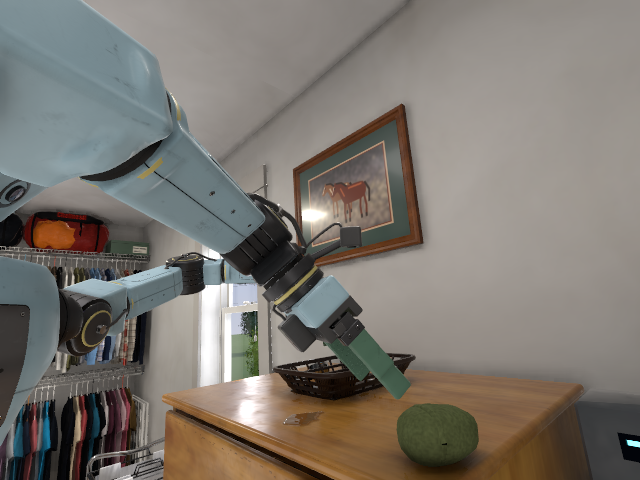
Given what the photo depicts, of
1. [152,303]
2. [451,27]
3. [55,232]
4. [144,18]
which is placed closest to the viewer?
[152,303]

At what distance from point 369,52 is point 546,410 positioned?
124.1 cm

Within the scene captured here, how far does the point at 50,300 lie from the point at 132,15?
1.123 metres

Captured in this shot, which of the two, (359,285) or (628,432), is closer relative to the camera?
(628,432)

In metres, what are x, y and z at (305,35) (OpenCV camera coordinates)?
(-0.055, -0.774, 1.251)

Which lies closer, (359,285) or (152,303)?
(152,303)

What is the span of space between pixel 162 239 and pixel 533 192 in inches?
114.68

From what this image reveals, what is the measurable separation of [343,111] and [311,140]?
20.7 centimetres

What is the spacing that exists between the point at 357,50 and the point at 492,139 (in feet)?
2.353

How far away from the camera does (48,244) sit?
107.55 inches

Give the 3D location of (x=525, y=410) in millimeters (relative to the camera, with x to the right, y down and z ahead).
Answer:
(326, 270, 524)

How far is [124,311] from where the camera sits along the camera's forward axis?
2.044 ft

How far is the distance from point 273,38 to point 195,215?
50.12 inches

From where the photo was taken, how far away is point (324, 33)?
1248mm

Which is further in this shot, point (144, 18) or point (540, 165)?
point (144, 18)

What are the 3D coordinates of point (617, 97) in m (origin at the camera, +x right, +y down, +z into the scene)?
(0.627, -0.300, 0.696)

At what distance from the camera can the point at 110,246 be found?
301.7 cm

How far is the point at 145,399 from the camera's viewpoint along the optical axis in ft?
9.409

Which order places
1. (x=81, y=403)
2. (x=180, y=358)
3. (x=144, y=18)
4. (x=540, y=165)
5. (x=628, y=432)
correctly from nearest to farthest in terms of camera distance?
(x=628, y=432) → (x=540, y=165) → (x=144, y=18) → (x=180, y=358) → (x=81, y=403)

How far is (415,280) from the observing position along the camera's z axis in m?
1.011

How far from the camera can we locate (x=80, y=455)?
243.4cm

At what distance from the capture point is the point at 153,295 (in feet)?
2.355

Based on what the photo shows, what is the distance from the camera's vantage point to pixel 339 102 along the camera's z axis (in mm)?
1359
